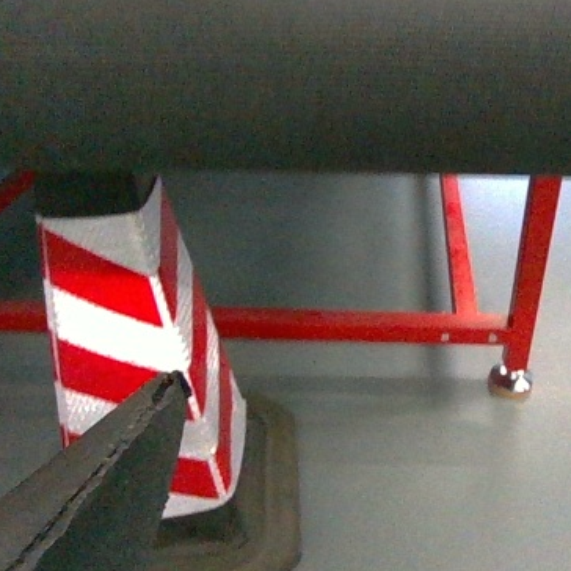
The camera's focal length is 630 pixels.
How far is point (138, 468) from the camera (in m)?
0.087
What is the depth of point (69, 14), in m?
0.230
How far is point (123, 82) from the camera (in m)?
0.232
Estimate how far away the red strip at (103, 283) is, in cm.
63.0
